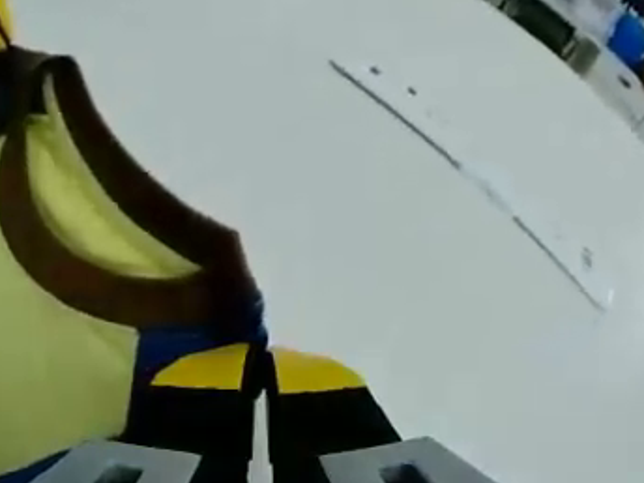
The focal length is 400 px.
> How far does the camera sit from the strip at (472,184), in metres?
Depth: 0.26 metres.
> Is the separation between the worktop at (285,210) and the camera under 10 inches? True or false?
true
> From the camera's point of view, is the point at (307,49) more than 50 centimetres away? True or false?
false
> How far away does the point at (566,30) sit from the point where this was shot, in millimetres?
Depth: 2214 millimetres.
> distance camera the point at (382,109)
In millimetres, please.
272 millimetres from the camera.
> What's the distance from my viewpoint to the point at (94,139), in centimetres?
It's about 16 centimetres away.
